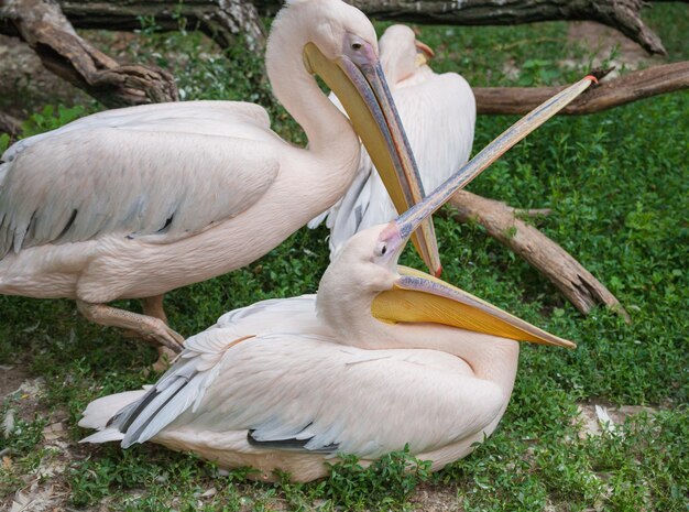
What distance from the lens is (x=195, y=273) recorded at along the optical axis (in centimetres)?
369

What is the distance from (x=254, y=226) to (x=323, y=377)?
706 millimetres

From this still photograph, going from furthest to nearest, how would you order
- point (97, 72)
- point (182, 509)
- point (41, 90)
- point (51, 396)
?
1. point (41, 90)
2. point (97, 72)
3. point (51, 396)
4. point (182, 509)

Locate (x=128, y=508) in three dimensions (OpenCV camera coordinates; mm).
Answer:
(-658, 767, 3115)

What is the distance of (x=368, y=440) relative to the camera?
10.5ft

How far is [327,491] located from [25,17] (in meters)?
2.79

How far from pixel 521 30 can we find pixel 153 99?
348 cm

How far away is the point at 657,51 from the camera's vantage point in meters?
5.07

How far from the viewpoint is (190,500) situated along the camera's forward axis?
3186 millimetres

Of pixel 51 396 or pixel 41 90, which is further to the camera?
pixel 41 90

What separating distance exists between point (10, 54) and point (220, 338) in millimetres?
3719

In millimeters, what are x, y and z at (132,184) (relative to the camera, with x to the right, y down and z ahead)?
(-728, -246, 3521)

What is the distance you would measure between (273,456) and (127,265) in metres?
0.87

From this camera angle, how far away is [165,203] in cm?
353

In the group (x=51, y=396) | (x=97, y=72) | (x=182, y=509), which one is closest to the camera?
(x=182, y=509)

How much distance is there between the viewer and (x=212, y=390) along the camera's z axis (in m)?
3.22

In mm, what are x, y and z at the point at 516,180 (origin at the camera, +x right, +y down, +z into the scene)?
(830, -366, 4934)

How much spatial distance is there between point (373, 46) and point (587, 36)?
159 inches

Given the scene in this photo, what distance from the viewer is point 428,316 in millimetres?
3352

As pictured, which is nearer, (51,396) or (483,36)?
(51,396)

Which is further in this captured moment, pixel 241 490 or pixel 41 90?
pixel 41 90

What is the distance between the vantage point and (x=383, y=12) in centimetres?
559

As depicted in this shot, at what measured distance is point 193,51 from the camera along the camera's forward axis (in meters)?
5.65
